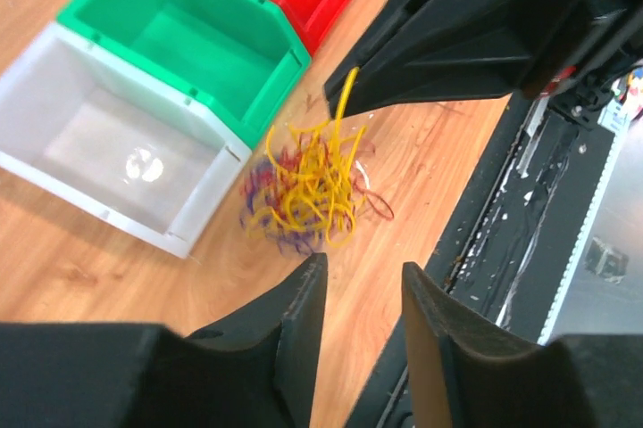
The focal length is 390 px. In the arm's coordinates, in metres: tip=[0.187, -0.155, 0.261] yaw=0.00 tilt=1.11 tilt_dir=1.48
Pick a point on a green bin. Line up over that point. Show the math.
Green bin: pixel (220, 48)
Going straight down, the gripper lands at: (317, 291)
Offset right in the image ≈ -0.120 m
Offset up in the image ≈ 0.257 m
Image right, in the arm's axes = (cos(yaw), sin(yaw)) = (cos(0.00), sin(0.00)) = (1.000, 0.000)
Image up, in the arm's axes = (-sin(yaw), cos(yaw)) = (0.000, 1.000)
Move = offset right * image right + offset up * image up = -0.120 * (1.000, 0.000) + 0.257 * (0.000, 1.000) = (-0.120, 0.257) m
New position = tip + move = (0.187, -0.155) + (-0.120, 0.257) = (0.067, 0.102) m
Length of the move = sqrt((-0.120)^2 + 0.257^2) = 0.284 m
Lined up already (within 0.02 m)? 0.284 >= 0.02, so no
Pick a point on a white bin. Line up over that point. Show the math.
White bin: pixel (91, 129)
Going straight down, the gripper lands at: (317, 291)
Offset right in the image ≈ -0.229 m
Offset up in the image ≈ 0.148 m
Image right, in the arm's axes = (cos(yaw), sin(yaw)) = (cos(0.00), sin(0.00)) = (1.000, 0.000)
Image up, in the arm's axes = (-sin(yaw), cos(yaw)) = (0.000, 1.000)
Move = offset right * image right + offset up * image up = -0.229 * (1.000, 0.000) + 0.148 * (0.000, 1.000) = (-0.229, 0.148) m
New position = tip + move = (0.187, -0.155) + (-0.229, 0.148) = (-0.042, -0.007) m
Length of the move = sqrt((-0.229)^2 + 0.148^2) = 0.273 m
Lined up already (within 0.02 m)? 0.273 >= 0.02, so no
